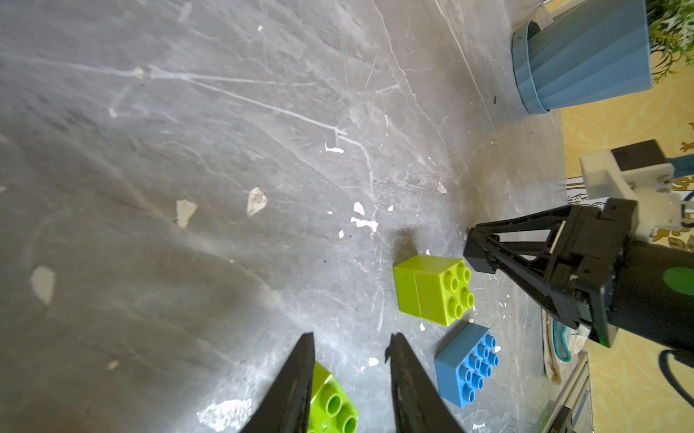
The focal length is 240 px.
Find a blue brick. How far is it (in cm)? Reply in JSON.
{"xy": [465, 368], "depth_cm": 19.0}
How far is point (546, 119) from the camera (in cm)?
46.2
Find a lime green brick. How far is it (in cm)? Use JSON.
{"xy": [333, 403], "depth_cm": 11.7}
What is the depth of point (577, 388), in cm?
46.7
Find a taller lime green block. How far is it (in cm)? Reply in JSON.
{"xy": [432, 289], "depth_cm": 15.1}
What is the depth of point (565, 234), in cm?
17.3
